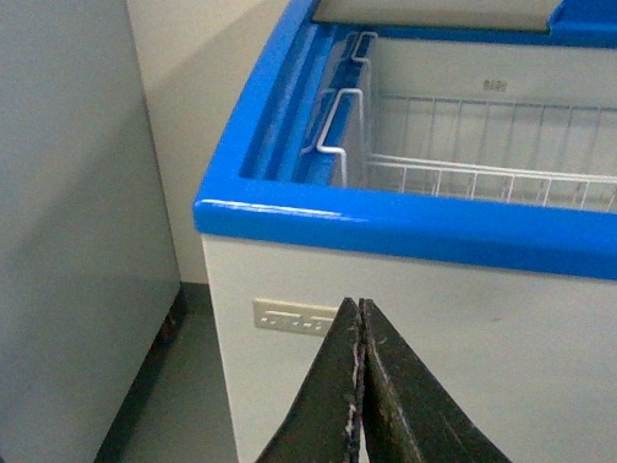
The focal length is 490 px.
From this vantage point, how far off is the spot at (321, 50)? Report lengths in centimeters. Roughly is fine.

About 42 cm from the camera.

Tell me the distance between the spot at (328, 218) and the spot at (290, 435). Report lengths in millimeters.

Looks like 193 mm.

